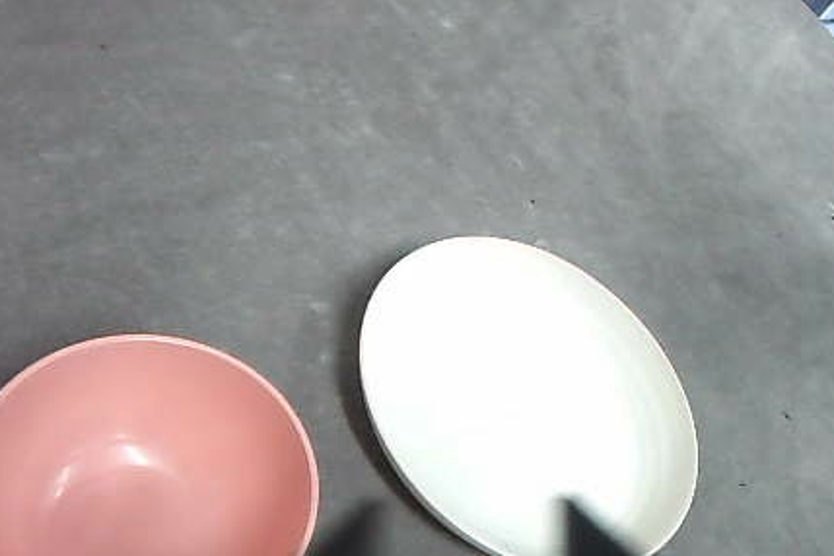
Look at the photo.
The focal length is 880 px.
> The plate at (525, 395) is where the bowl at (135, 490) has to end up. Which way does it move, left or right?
Right
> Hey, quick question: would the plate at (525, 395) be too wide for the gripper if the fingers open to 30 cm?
No
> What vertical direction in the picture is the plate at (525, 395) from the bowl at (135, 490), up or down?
Up
